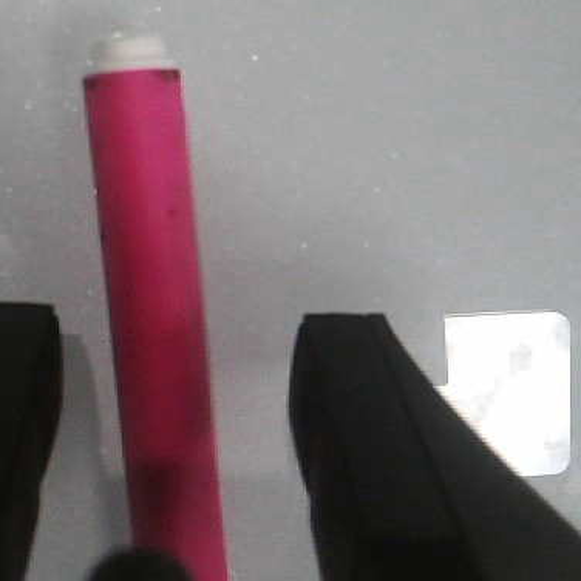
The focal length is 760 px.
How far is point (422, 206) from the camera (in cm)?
13.7
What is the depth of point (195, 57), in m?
0.13
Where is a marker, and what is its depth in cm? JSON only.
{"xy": [139, 141], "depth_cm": 11.9}
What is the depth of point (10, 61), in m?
0.13
